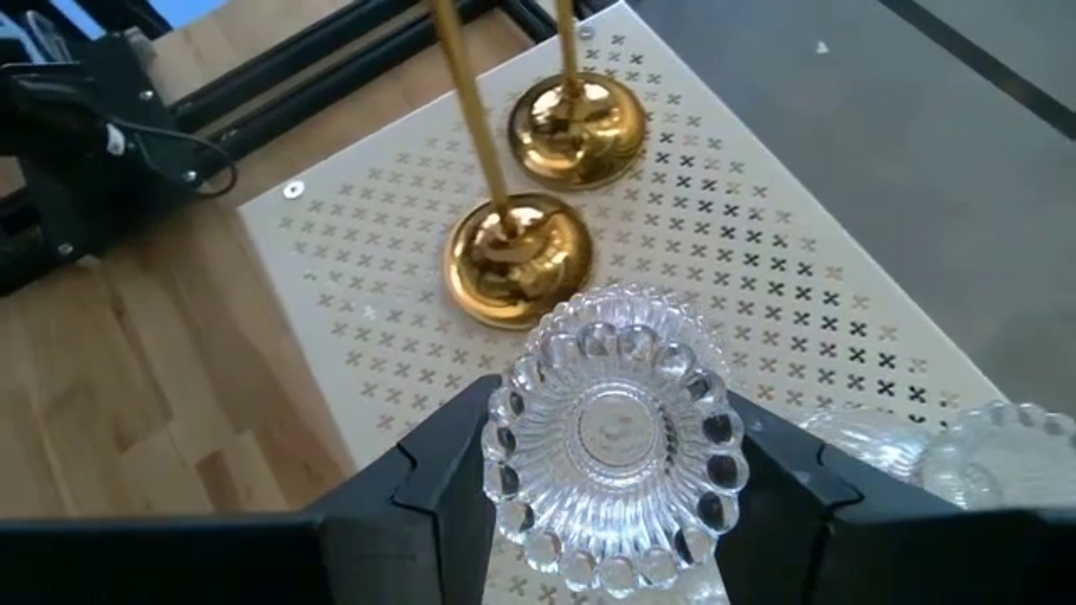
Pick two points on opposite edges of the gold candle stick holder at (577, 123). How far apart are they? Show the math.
Physical size ≈ 5.6 cm
Opposite edges: (509, 142), (607, 76)
Size in pixels = √((607 - 509)² + (142 - 76)²) = 118 px
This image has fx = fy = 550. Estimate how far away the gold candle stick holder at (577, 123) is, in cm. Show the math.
Distance from the camera = focal length × physical size / size in pixels = 550 × 5.6 / 118 = 26.1 cm
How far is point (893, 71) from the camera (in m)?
1.464
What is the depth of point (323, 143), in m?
0.476
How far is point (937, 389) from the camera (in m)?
0.209
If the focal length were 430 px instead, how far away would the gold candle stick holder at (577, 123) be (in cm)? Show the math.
Distance from the camera = focal length × physical size / size in pixels = 430 × 5.6 / 118 = 20.4 cm
